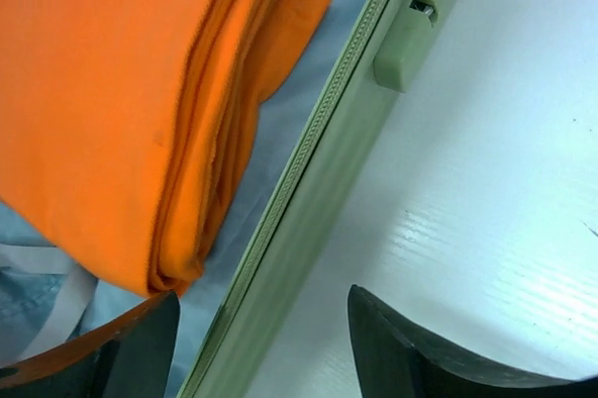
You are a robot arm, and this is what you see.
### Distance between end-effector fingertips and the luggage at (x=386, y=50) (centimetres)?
About 10.5 centimetres.

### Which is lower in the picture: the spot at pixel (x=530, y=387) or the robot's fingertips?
The spot at pixel (x=530, y=387).

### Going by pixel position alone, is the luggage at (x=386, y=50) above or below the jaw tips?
Above.

